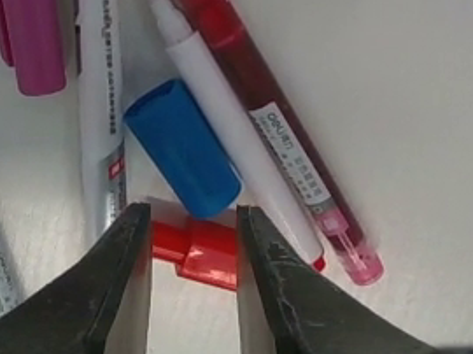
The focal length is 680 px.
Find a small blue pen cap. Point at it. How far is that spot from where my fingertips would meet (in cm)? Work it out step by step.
Where the fingertips would meet: at (187, 223), depth ≈ 14.9 cm
Small blue pen cap: at (167, 120), depth ≈ 15.7 cm
Ahead = object depth − fingertip depth = 15.7 − 14.9 = 0.8 cm
Right of the fingertips ≈ -0.5 cm
Down from the fingertips ≈ -2.3 cm
Total distance = √(ahead² + right² + down²) = √(0.8² + (-0.5)² + (-2.3)²) = 2.5 cm
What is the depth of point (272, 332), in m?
0.08
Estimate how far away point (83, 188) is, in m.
0.17
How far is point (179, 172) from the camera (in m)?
0.16
